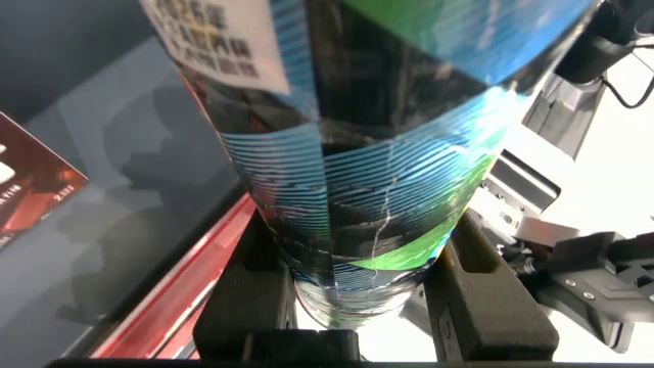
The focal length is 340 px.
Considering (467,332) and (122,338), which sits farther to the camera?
(122,338)

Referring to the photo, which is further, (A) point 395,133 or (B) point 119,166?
(B) point 119,166

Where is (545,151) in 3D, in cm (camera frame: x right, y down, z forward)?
(28.8, -4.9, 43.0)

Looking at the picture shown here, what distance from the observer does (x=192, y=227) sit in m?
0.201

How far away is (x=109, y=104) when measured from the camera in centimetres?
20.2

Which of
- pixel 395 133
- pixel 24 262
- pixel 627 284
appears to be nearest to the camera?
pixel 395 133

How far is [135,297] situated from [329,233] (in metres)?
0.170

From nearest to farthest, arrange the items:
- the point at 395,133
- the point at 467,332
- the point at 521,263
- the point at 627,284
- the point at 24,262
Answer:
the point at 395,133 → the point at 467,332 → the point at 24,262 → the point at 627,284 → the point at 521,263

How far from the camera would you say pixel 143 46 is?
223 mm

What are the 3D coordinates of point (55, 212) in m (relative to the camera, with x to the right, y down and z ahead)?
(-0.149, 0.013, 0.182)

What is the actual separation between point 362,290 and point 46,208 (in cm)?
18.2

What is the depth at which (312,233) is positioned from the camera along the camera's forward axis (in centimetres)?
6.6

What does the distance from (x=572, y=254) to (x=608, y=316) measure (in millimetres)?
85

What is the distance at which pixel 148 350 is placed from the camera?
202mm

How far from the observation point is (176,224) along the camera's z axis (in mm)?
197

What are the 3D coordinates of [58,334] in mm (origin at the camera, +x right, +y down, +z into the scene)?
(-137, 75, 169)

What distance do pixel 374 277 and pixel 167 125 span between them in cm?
18.2

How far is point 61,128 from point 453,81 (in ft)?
0.740

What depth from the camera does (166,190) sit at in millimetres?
198

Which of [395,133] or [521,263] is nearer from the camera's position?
[395,133]

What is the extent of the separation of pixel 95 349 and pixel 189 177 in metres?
0.104

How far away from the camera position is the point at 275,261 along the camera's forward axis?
85 mm

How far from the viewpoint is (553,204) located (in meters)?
0.416
